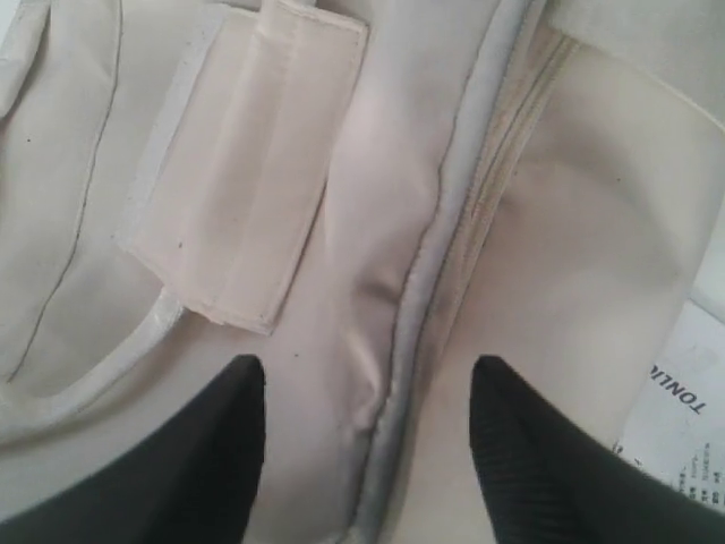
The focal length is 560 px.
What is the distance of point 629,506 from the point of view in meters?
0.067

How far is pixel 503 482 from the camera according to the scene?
9.6 cm

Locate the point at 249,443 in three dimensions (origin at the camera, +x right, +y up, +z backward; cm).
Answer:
(-2.1, -3.7, -10.5)

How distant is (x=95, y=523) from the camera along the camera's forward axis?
0.203ft

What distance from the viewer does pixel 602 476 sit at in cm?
7.5

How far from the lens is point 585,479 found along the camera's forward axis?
0.240 ft

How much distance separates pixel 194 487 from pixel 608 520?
0.051 meters

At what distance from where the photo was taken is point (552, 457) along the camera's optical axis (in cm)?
7.9

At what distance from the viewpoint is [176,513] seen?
6.7 centimetres

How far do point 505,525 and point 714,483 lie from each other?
0.179m

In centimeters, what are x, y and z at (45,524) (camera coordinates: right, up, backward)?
(-3.5, -3.1, -6.2)

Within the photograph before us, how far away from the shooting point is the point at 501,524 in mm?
99

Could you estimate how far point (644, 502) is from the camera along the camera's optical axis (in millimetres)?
68

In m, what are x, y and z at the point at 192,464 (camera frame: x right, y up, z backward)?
(-0.023, -0.029, -0.076)
